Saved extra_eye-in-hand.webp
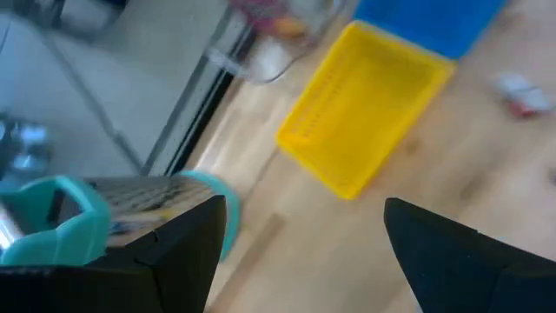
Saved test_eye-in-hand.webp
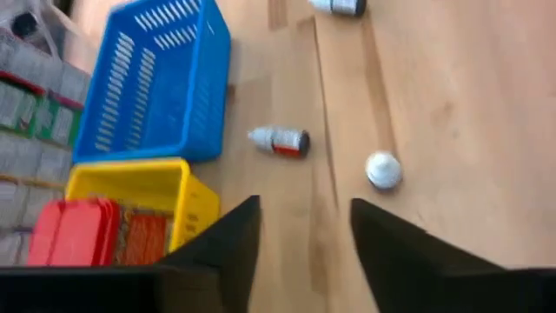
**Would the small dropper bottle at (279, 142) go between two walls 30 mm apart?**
Yes.

